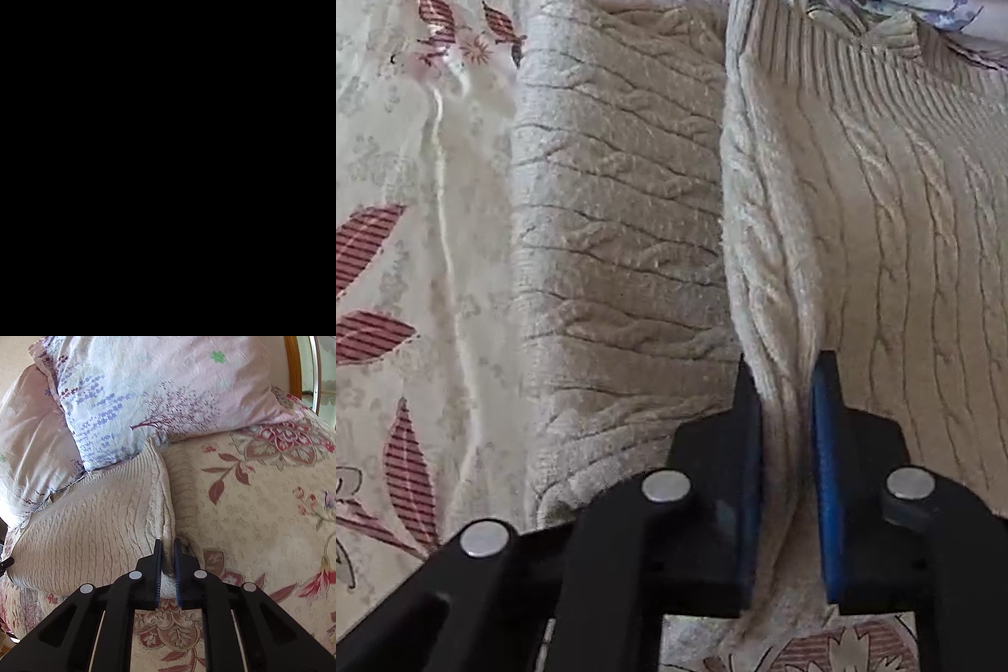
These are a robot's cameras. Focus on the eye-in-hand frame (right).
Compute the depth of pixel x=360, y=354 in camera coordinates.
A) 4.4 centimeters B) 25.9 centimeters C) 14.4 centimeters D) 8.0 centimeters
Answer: C
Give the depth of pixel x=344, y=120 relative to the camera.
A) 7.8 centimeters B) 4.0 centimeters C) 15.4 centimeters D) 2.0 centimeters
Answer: C
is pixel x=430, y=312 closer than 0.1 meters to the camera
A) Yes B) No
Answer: B
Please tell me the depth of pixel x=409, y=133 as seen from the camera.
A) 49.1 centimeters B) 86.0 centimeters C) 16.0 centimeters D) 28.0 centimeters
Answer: C
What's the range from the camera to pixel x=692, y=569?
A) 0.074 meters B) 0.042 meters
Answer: A
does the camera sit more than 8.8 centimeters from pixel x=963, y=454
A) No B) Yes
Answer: B
